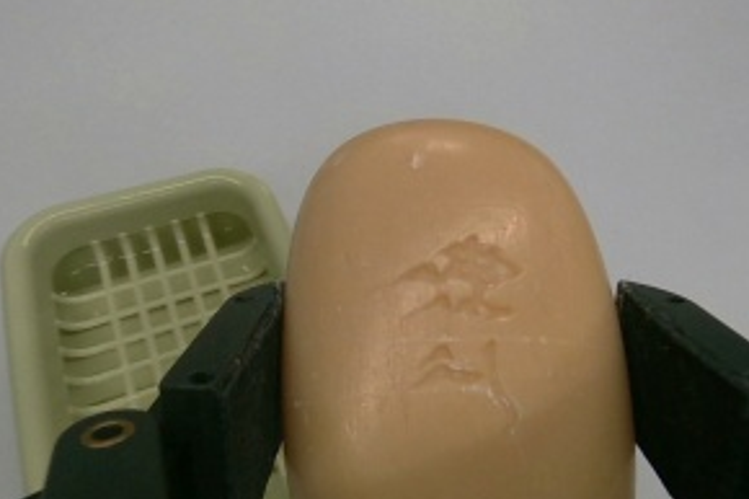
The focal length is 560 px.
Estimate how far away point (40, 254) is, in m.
0.179
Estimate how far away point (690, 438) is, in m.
0.076
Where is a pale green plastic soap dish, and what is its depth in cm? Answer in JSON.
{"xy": [127, 262], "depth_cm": 19.5}
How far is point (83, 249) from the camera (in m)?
0.188
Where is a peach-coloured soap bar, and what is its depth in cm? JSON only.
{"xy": [455, 402], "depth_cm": 7.7}
